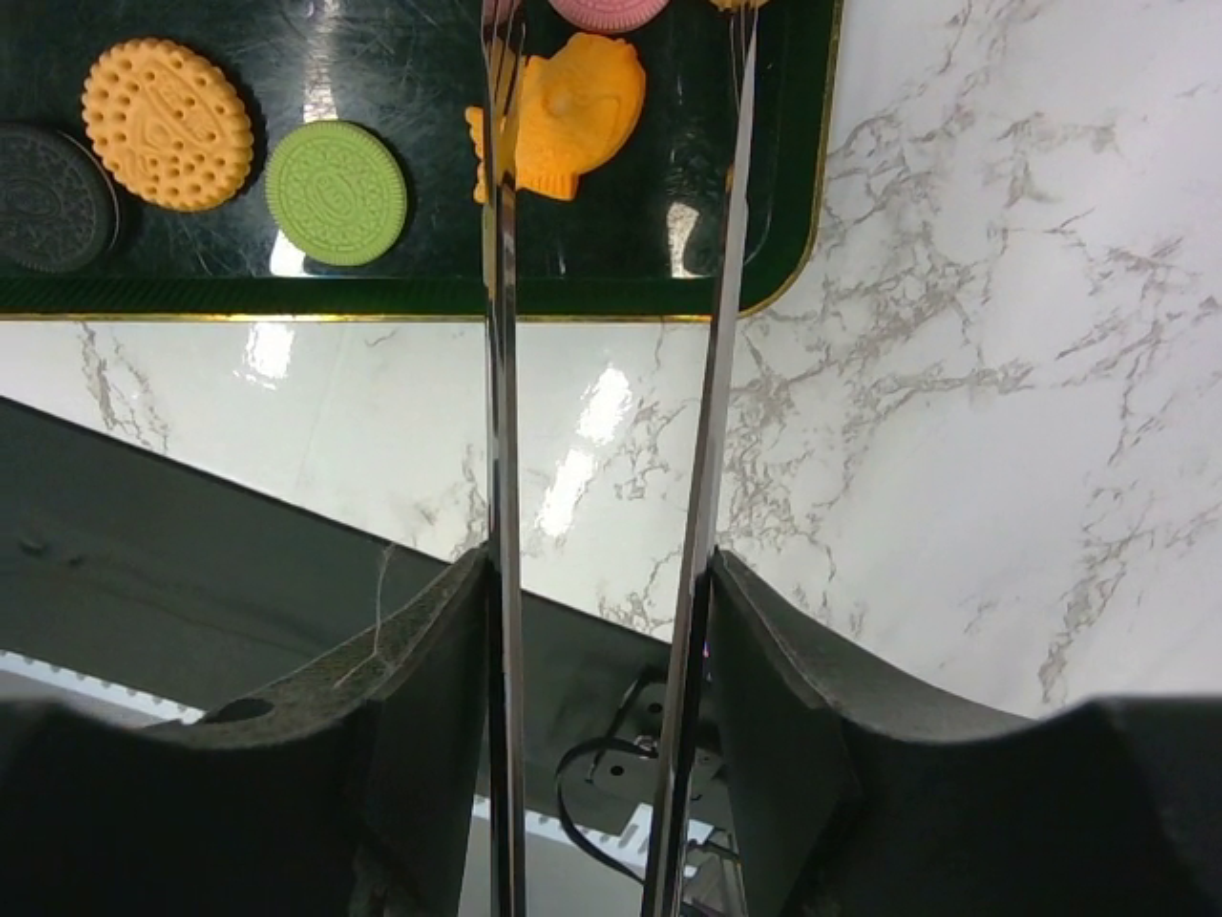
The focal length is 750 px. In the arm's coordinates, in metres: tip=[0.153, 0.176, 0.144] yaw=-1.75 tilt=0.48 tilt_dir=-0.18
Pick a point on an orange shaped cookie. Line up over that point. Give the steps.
Orange shaped cookie: pixel (167, 125)
Where the gripper would land: (600, 376)
Offset right in the image ≈ -0.131 m
Offset up in the image ≈ 0.086 m
Image right, in the arm's axes = (cos(yaw), sin(yaw)) = (cos(-1.75), sin(-1.75)) = (-0.178, -0.984)
Image up, in the arm's axes = (-sin(yaw), cos(yaw)) = (0.984, -0.178)
Move = offset right × image right + offset up × image up = -0.131 × (-0.178, -0.984) + 0.086 × (0.984, -0.178) = (0.108, 0.114) m
Goal = tip + move = (0.153, 0.176) + (0.108, 0.114) = (0.261, 0.290) m
Length of the move = √(0.108² + 0.114²) = 0.157 m
Already lined up (within 0.02 m)? 0.157 ≥ 0.02, so no
